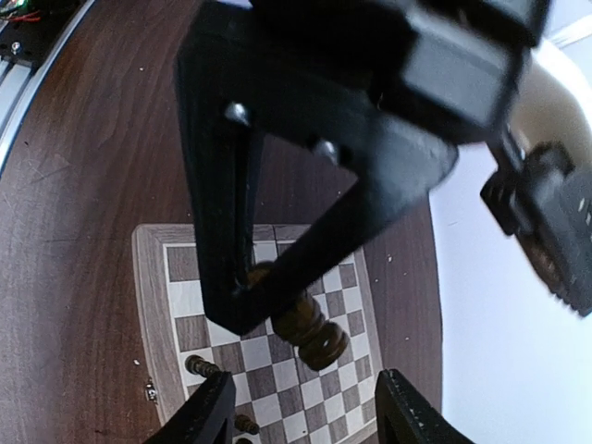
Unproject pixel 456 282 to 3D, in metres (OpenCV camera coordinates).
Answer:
(0.327, 0.133, 0.596)

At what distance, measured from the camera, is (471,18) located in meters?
0.03

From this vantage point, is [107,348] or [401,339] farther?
[401,339]

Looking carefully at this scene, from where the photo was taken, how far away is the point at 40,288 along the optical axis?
0.19 metres

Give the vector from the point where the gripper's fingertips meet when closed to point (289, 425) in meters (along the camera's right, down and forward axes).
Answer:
(-0.013, 0.159, 0.184)

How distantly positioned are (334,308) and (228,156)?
0.32 m

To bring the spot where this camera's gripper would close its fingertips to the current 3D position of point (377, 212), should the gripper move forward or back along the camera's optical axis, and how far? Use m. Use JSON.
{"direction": "back", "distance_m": 0.027}

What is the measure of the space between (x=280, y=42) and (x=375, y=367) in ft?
1.35

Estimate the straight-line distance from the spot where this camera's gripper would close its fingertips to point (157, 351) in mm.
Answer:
187

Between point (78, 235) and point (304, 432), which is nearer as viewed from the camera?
point (78, 235)

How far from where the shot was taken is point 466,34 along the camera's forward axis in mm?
36

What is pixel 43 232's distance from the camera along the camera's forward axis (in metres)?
0.20

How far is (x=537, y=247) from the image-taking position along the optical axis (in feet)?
0.25

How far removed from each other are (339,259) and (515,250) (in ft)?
1.97

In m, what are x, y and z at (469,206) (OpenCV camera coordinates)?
(0.364, -0.027, 0.612)

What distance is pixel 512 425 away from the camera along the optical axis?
40.9cm

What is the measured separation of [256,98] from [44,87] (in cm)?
31.9

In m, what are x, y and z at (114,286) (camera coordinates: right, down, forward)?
(-0.163, 0.058, 0.237)

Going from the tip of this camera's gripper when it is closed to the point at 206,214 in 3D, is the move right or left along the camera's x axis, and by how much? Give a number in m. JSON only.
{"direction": "left", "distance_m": 0.026}

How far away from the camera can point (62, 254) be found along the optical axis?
0.21m

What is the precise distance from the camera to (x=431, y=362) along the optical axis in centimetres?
51.2

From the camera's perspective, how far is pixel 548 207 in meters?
0.06

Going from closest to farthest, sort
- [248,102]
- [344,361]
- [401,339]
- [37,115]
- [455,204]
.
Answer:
[248,102], [37,115], [344,361], [401,339], [455,204]

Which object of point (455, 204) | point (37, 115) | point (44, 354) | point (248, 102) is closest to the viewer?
point (248, 102)

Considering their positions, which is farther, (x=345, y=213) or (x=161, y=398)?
(x=161, y=398)

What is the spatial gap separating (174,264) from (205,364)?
0.09 meters

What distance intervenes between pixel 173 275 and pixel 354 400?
26.3 cm
